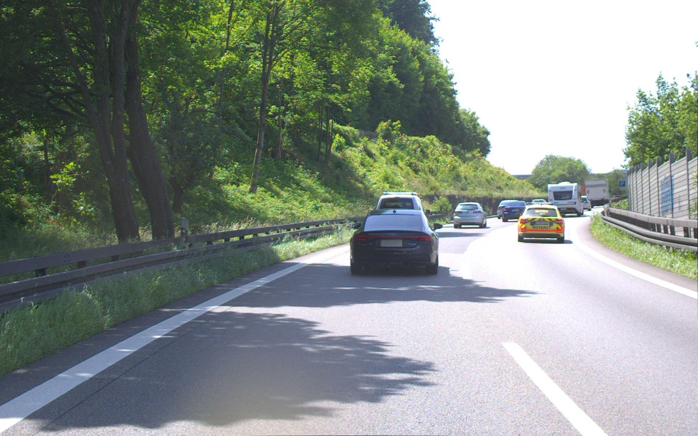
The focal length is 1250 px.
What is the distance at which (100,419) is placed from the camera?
8.75 metres

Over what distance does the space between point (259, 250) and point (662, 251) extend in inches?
459

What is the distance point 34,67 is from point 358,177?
2011 inches

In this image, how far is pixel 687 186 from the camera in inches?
1722

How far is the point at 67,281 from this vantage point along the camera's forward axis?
1514cm

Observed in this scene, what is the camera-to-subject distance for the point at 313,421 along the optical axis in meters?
8.80

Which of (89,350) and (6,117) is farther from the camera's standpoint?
(6,117)

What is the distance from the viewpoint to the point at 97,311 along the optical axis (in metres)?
14.2

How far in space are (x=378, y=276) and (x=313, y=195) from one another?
144 ft

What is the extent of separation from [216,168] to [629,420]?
47243mm

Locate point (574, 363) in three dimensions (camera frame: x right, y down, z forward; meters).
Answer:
(2.25, 1.47, 12.32)

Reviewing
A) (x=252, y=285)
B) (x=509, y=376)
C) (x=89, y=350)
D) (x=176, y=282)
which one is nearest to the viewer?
(x=509, y=376)

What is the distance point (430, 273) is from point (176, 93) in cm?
2921

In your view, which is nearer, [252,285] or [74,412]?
[74,412]

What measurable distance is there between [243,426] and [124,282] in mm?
8042

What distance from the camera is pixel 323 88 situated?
220 feet

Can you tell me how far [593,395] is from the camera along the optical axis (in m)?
10.2

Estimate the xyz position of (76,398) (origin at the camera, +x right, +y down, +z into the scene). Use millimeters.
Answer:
(-2126, 1439, 9785)

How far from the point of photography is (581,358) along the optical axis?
41.6 ft

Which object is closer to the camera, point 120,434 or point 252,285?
point 120,434

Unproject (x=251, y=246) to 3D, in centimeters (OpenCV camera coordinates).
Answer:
(-228, 77, 2966)

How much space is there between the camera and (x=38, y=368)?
11.3 m

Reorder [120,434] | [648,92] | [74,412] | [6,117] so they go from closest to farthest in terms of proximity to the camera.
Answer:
[120,434]
[74,412]
[6,117]
[648,92]
